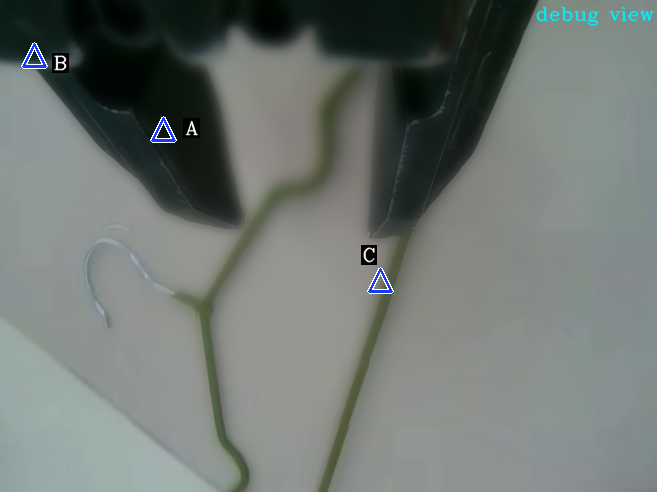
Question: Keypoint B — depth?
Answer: 2.1 in

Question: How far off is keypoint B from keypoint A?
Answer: 0.7 in

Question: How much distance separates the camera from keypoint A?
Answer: 2.6 in

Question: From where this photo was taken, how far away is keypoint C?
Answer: 6.5 in

